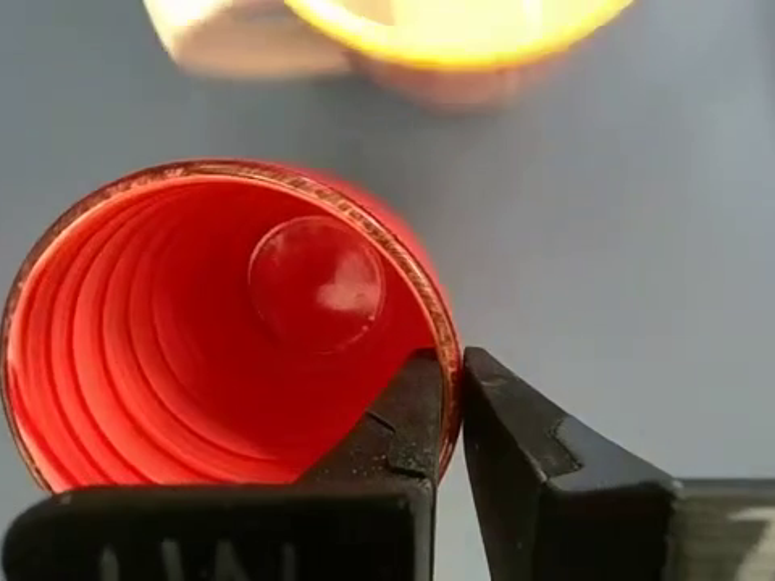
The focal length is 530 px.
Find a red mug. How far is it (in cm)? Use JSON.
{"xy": [225, 307], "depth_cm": 14.9}
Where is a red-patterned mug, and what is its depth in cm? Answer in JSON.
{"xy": [454, 50], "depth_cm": 8.8}
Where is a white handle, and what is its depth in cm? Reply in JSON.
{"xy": [231, 39], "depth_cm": 18.9}
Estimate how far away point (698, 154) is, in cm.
18.4
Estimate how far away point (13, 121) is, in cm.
19.9
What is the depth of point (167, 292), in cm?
13.2
